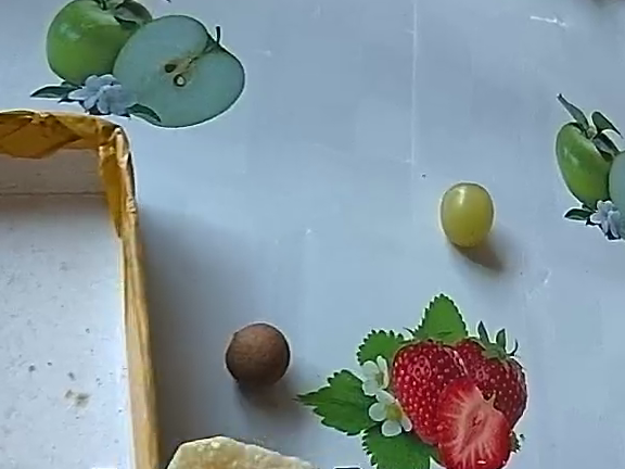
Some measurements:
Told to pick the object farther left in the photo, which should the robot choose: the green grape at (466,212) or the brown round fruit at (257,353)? The brown round fruit
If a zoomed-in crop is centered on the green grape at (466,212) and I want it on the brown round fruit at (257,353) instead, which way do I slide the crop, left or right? Left
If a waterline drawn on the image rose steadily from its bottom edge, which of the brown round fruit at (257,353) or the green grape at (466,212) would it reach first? The brown round fruit
